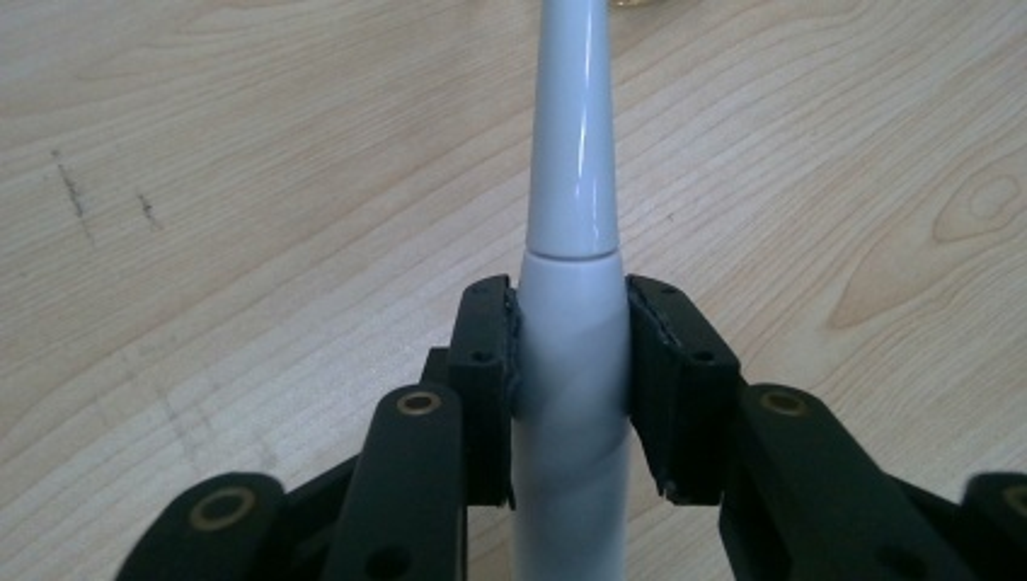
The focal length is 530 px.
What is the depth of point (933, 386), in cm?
18.4
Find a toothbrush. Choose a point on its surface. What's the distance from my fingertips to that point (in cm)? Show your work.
Where the fingertips would meet: pixel (558, 325), depth ~ 11.4 cm
Toothbrush: pixel (572, 296), depth ~ 9.0 cm
Forward = object depth - fingertip depth = 9.0 - 11.4 = -2.4 cm
Right of the fingertips ~ 0.0 cm
Down from the fingertips ~ -0.6 cm
Total distance = sqrt(forward**2 + right**2 + down**2) = sqrt((-2.4)**2 + 0.0**2 + (-0.6)**2) = 2.5 cm
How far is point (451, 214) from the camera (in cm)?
19.3
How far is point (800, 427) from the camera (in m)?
0.07
